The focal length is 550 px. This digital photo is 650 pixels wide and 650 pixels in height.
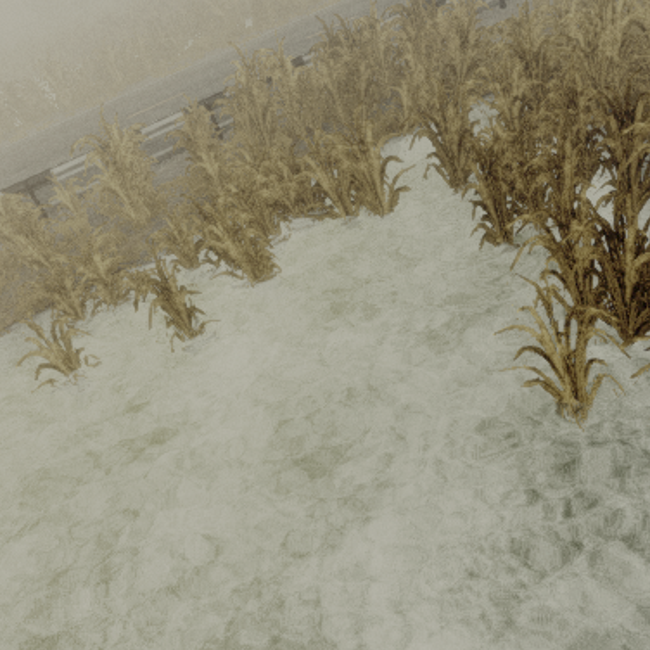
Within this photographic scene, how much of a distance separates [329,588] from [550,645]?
169cm

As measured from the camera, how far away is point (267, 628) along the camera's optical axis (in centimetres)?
501

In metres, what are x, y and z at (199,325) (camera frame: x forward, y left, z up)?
(7.18, 1.65, 0.03)

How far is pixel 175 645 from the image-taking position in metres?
5.14

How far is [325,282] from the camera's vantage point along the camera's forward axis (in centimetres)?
810

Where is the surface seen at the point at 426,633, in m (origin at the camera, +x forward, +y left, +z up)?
(4.58, -0.72, -2.23)

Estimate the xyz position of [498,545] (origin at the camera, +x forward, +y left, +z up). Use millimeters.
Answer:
(4817, -1348, -1685)

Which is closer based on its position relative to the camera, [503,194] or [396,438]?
[396,438]

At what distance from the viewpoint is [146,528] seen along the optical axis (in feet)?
19.8

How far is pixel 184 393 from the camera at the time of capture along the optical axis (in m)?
7.35

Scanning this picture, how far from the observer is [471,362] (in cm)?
617

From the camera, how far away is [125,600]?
5.54 m

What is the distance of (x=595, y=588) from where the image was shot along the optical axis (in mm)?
4401

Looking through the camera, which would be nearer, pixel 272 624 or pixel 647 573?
pixel 647 573

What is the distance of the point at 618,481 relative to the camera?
15.8 feet

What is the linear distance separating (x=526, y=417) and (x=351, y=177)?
13.4ft

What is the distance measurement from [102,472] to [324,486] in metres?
2.80

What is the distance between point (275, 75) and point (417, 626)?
873cm

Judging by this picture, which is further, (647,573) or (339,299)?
(339,299)

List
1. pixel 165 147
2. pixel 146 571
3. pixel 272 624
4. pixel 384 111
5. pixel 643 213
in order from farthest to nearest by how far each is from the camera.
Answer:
1. pixel 165 147
2. pixel 384 111
3. pixel 643 213
4. pixel 146 571
5. pixel 272 624

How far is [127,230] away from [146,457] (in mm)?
4576

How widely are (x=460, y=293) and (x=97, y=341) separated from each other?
18.2ft

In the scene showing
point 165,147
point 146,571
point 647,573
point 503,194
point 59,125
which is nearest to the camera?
point 647,573
